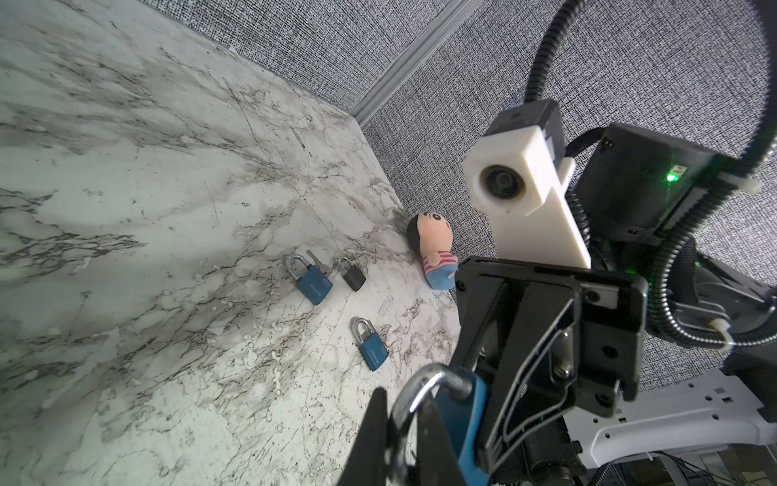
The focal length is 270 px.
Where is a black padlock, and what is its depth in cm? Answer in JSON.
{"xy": [354, 277], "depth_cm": 39.8}
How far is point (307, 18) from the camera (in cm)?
51.5
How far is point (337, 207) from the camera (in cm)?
47.0
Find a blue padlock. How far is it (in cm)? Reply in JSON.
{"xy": [314, 284], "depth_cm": 32.5}
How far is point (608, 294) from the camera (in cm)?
13.7
